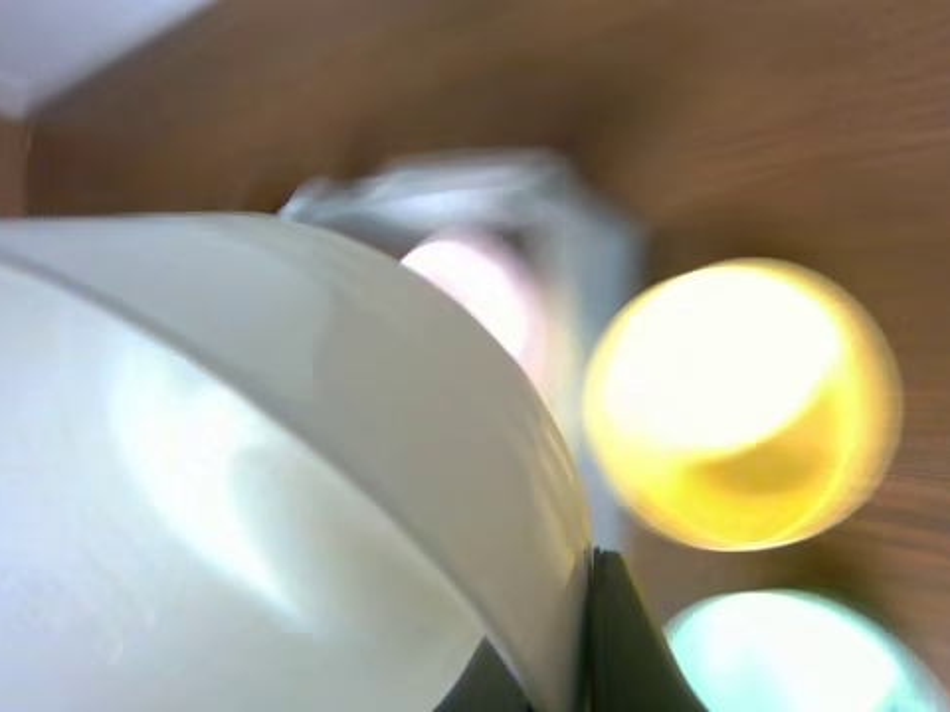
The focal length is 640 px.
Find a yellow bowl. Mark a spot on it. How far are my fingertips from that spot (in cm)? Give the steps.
Where the fingertips would meet: at (559, 589), depth ≈ 9.5 cm
Yellow bowl: at (745, 384), depth ≈ 31.1 cm
Forward = object depth - fingertip depth = 31.1 - 9.5 = 21.6 cm
Right of the fingertips ≈ 9.0 cm
Down from the fingertips ≈ -2.0 cm
Total distance = √(forward² + right² + down²) = √(21.6² + 9.0² + (-2.0)²) = 23.5 cm
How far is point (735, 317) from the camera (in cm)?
31.0
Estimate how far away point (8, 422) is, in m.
0.10
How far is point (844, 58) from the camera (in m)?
0.29
